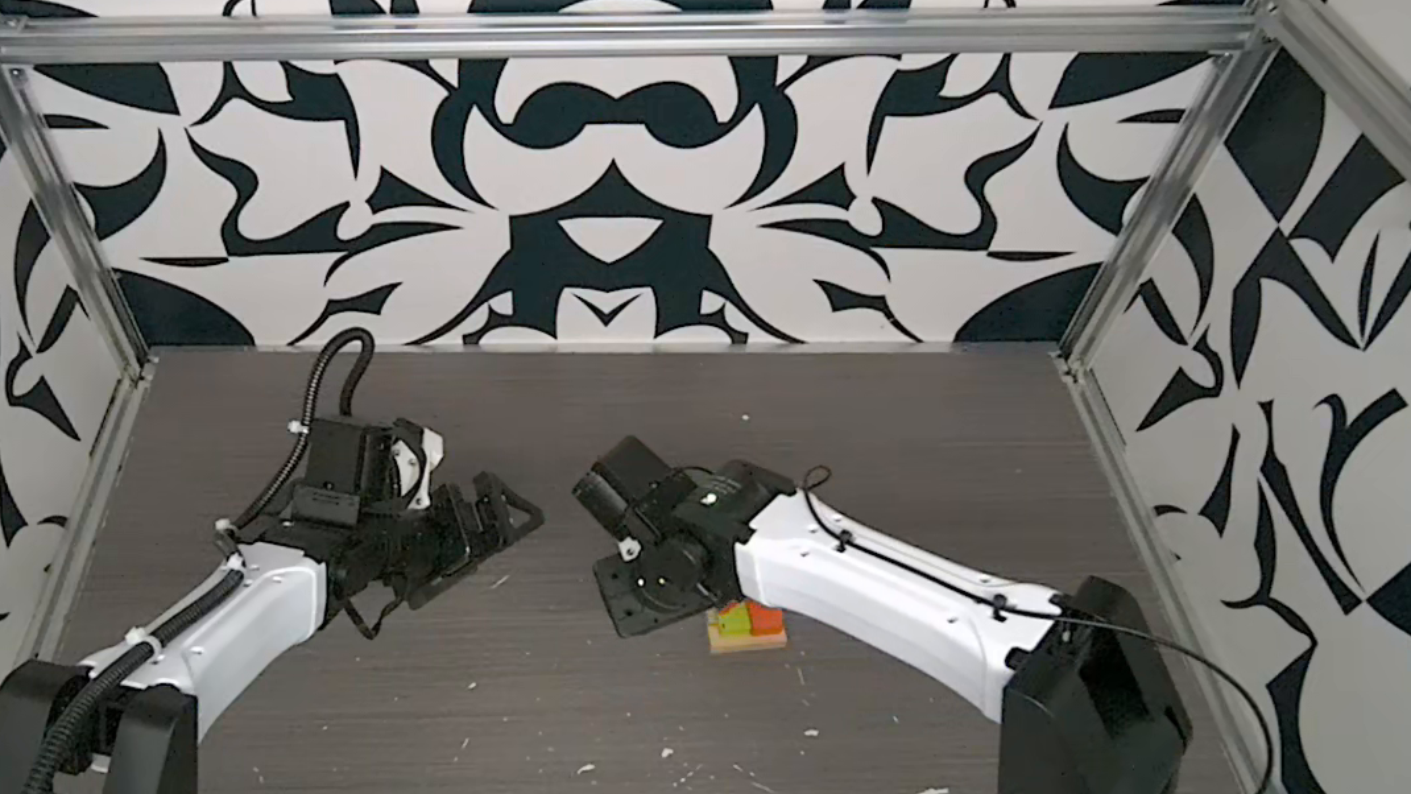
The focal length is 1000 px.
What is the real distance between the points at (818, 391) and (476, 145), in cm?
51.1
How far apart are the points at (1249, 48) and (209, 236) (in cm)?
108.8
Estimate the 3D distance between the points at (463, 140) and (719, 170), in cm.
28.1
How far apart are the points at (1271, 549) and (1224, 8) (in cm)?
51.3
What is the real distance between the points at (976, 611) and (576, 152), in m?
0.714
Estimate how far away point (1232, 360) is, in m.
1.007
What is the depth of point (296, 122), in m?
1.035
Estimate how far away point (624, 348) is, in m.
1.261
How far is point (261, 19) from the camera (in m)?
0.959
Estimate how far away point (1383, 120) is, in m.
0.790
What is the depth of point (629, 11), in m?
0.951
